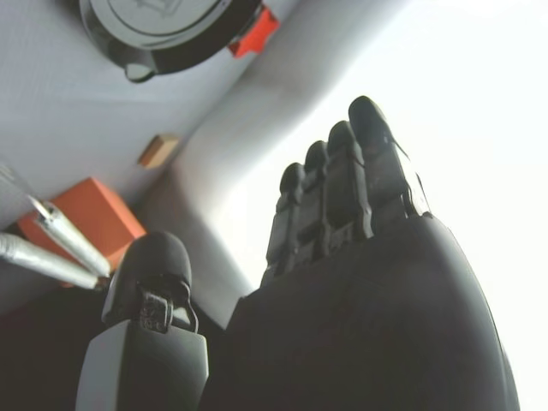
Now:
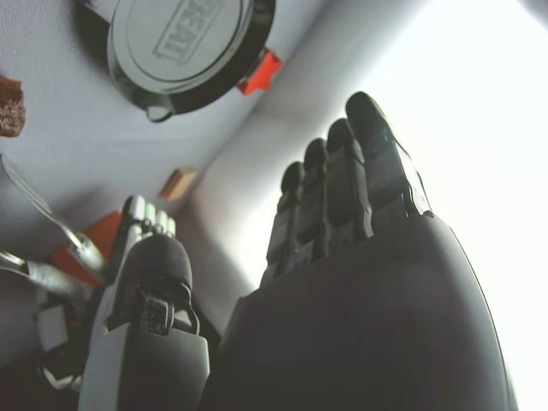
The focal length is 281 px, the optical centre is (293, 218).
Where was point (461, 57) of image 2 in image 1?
[469, 37]
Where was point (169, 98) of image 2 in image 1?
[151, 55]
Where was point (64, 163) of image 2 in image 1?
[28, 123]
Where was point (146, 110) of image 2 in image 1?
[125, 67]
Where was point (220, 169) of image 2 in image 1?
[204, 137]
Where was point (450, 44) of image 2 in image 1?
[460, 22]
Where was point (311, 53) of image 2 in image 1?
[311, 16]
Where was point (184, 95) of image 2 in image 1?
[168, 52]
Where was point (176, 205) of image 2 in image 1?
[155, 173]
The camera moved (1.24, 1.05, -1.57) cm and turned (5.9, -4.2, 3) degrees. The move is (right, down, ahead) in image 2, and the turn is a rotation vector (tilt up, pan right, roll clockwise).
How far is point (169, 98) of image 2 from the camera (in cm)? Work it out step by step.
In image 1: (151, 55)
Lens distortion: small
With the camera's turn undone = (151, 55) rotated by (-5.9, 4.2, -3) degrees = (175, 103)
Parallax in x = 175 − 169 = 6 px, too small to triangulate
Estimated depth ≈ 28.6 cm
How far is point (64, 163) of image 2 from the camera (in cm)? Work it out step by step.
In image 1: (28, 123)
Lens distortion: small
With the camera's turn undone = (28, 123) rotated by (-5.9, 4.2, -3) degrees = (67, 171)
Parallax in y = 171 − 163 = 8 px, too small to triangulate
Estimated depth ≈ 27.0 cm
